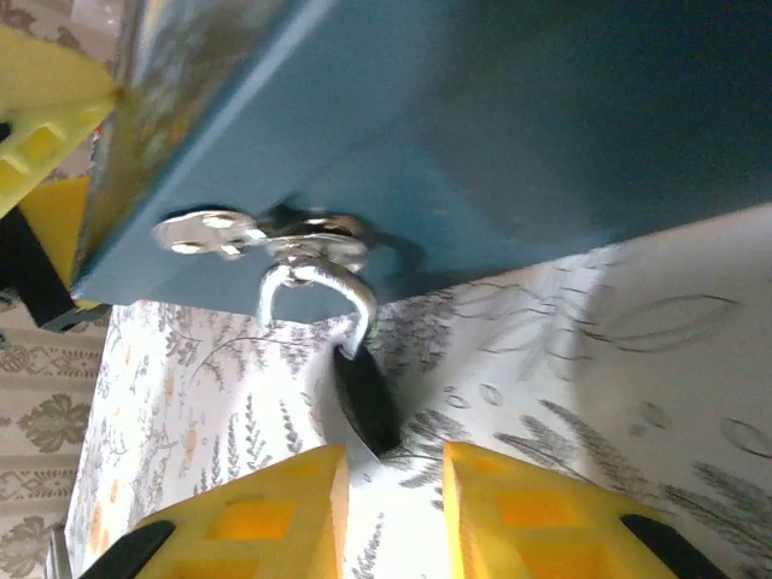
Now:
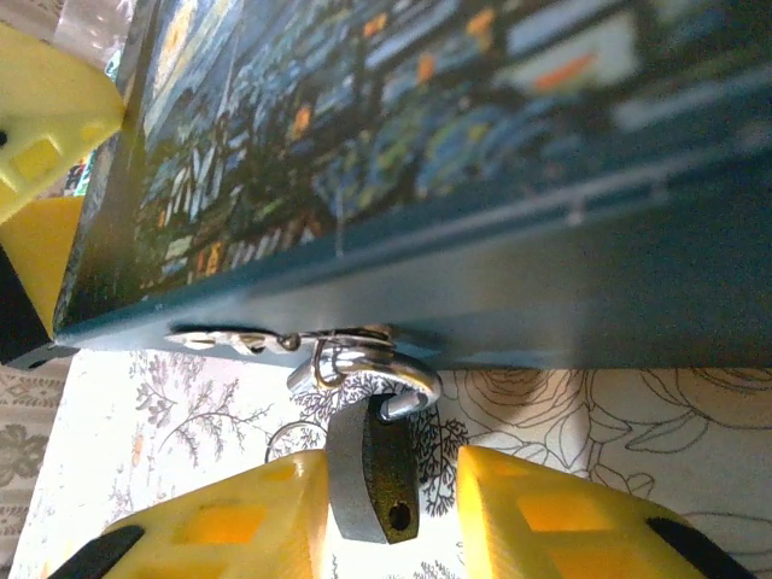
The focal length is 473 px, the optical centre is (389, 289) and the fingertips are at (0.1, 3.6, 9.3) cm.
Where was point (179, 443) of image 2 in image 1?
[206, 374]
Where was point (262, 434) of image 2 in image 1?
[278, 346]
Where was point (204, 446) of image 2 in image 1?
[228, 371]
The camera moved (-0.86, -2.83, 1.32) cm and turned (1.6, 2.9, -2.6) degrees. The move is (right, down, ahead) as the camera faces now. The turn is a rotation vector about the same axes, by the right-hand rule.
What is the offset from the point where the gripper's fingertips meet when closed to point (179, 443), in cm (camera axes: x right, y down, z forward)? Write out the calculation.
Same point in image 1: (206, 374)
Lens distortion: small
With the camera's turn undone = (206, 374) rotated by (-1.6, -2.9, 2.6) degrees = (173, 381)
Shift in y = 381 − 443 = -62 px
Pixels from centre = 381 − 289 = 92 px
Depth = (focal length × move down − pixels from centre × move ahead) / shift = (473 × (-2.83) − 92 × 1.32) / (-62) = (-1338.59 − 121.44) / (-62) = -1460.03 / (-62) = 23.5 cm
Right of the camera ≈ -10.6 cm
Down from the camera ≈ 7.7 cm
Offset = (right, down, depth) − fingertips = (-10.6, 7.7, 23.5) − (0.1, 3.6, 9.3) = (-10.7, 4.1, 14.2) cm
If I closed now, would that point be between the fingertips? no
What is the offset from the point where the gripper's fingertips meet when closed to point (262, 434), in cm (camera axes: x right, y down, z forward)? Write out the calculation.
Same point in image 1: (278, 346)
Lens distortion: small
With the camera's turn undone = (278, 346) rotated by (-1.6, -2.9, 2.6) degrees = (249, 355)
Shift in y = 355 − 434 = -79 px
Pixels from centre = 355 − 289 = 66 px
Depth = (focal length × move down − pixels from centre × move ahead) / shift = (473 × (-2.83) − 66 × 1.32) / (-79) = (-1338.59 − 87.12) / (-79) = -1425.71 / (-79) = 18.0 cm
Right of the camera = (x − centre x) × depth / focal length = (262 − 389) × 18.0 / 473 = -4.8 cm
Down from the camera = (y − centre y) × depth / focal length = (434 − 289) × 18.0 / 473 = 5.5 cm
Offset = (right, down, depth) − fingertips = (-4.8, 5.5, 18.0) − (0.1, 3.6, 9.3) = (-4.9, 1.9, 8.7) cm
If I closed now, would that point be between the fingertips? no
